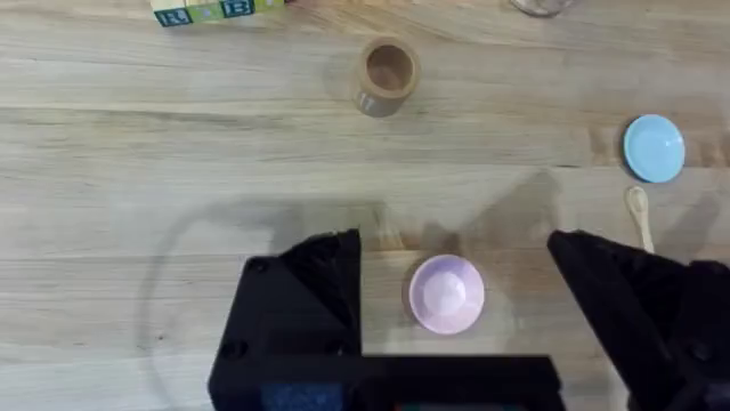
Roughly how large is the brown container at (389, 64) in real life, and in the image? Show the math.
True size ~ 7.3 cm
Edges: (384, 115), (391, 38)
Apparent size = sqrt((391 - 384)**2 + (115 - 38)**2) = 77 px
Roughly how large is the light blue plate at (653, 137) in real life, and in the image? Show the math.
True size ~ 7.8 cm
Edges: (654, 115), (654, 182)
Apparent size = 182 - 115 = 67 px
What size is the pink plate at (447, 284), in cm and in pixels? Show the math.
True size ~ 7.9 cm
Edges: (446, 255), (446, 333)
Apparent size = 333 - 255 = 78 px
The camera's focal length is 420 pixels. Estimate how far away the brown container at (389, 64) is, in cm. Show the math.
Depth = focal length * true size / apparent size = 420 * 7.3 / 77 = 39.8 cm
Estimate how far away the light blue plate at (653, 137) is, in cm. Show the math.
Depth = focal length * true size / apparent size = 420 * 7.8 / 67 = 48.9 cm
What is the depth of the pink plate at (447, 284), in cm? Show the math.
Depth = focal length * true size / apparent size = 420 * 7.9 / 78 = 42.5 cm
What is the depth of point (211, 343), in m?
0.391
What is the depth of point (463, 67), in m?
0.458
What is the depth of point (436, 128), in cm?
44.7
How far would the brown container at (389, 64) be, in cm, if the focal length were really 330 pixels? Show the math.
Depth = focal length * true size / apparent size = 330 * 7.3 / 77 = 31.3 cm
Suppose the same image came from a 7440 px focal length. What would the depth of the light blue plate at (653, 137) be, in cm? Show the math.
Depth = focal length * true size / apparent size = 7440 * 7.8 / 67 = 866.1 cm
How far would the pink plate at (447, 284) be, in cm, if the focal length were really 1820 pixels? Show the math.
Depth = focal length * true size / apparent size = 1820 * 7.9 / 78 = 184.3 cm
